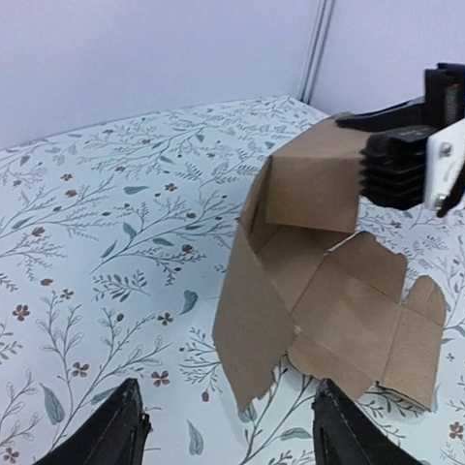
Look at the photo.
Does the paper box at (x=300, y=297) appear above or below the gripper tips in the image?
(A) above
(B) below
A
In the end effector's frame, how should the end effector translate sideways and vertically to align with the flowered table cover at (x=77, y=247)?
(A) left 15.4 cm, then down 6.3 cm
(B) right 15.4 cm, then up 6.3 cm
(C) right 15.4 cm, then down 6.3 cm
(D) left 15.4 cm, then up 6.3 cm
A
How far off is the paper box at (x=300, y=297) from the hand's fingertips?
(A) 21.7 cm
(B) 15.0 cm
A
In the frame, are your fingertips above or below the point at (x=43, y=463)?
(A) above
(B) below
A
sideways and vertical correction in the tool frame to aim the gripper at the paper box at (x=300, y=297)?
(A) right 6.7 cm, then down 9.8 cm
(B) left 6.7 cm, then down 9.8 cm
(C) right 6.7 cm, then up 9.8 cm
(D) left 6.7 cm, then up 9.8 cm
A
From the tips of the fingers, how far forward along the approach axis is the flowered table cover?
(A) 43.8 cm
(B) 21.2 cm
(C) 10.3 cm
B
